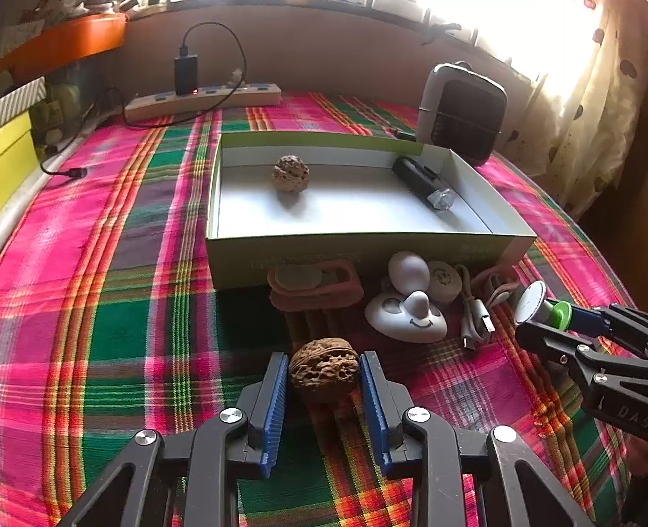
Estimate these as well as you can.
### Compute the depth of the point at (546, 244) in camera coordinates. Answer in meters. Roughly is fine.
The camera is 0.26 m from the point at (546, 244).

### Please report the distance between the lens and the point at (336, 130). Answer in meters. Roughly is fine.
About 0.35 m.

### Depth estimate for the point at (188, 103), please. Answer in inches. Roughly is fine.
The point at (188, 103) sits about 14 in away.

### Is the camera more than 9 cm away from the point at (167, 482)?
Nope.

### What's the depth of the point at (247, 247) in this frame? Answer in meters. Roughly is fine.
About 0.13 m from the camera.

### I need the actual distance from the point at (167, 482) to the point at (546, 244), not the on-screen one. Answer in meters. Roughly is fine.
Roughly 0.37 m.

